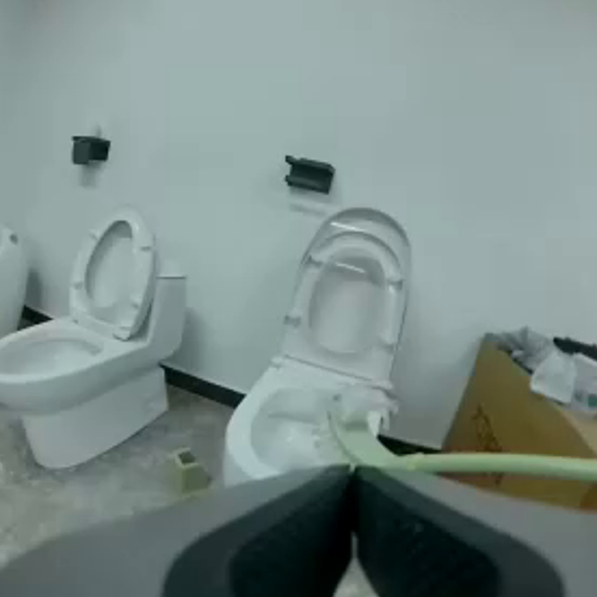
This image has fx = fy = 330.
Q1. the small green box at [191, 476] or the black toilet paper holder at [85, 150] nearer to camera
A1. small green box

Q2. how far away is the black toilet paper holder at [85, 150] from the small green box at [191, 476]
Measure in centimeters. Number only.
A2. 148.6

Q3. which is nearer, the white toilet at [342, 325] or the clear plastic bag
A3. clear plastic bag

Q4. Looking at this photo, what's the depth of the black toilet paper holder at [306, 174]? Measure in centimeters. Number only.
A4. 113.5

